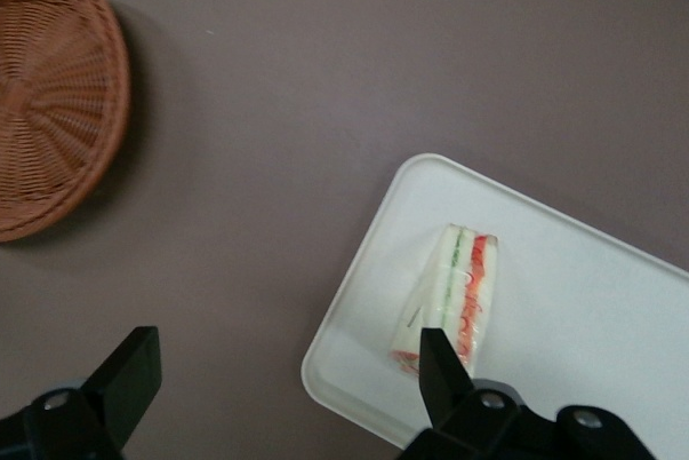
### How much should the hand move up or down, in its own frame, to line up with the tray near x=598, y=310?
down: 98 millimeters

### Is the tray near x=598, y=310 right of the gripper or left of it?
right

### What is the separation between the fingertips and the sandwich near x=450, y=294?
233 millimeters

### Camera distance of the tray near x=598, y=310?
408 millimeters

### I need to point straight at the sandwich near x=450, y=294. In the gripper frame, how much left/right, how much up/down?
right: 116 millimeters, down: 65 millimeters

